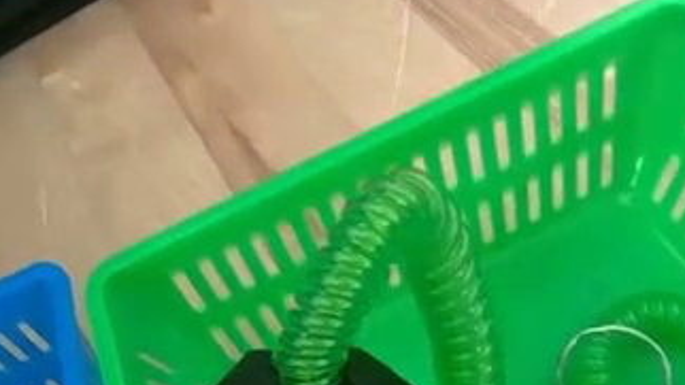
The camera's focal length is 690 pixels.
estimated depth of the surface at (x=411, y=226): 10.9 centimeters
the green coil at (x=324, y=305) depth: 10.2 centimeters
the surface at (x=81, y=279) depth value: 22.6 centimeters
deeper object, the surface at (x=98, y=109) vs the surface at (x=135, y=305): the surface at (x=98, y=109)
